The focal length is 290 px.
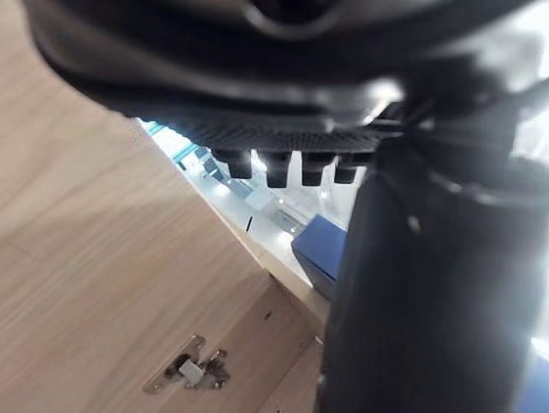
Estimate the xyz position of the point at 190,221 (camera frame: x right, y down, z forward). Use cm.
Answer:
(-6.3, 1.2, 22.5)

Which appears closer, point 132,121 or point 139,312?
point 132,121

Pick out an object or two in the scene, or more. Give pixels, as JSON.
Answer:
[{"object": "folder", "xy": [322, 250]}]

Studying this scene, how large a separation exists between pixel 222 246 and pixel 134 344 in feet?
0.32

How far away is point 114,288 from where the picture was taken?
0.677ft

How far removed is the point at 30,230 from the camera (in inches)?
6.49

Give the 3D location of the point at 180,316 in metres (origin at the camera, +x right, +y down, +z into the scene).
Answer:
(-0.079, 0.093, 0.251)

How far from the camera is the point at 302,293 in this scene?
11.74 inches

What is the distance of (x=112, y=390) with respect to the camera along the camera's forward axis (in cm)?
23.6

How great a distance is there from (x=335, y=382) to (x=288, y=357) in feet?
1.55

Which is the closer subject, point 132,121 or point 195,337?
point 132,121

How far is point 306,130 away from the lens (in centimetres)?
5.9

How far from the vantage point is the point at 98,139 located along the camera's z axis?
0.556ft

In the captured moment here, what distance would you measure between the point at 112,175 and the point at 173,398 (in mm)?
225

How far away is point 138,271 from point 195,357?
12.4 centimetres

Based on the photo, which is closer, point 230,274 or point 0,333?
point 0,333

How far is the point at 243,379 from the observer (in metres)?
0.39

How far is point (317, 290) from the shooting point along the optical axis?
0.937ft
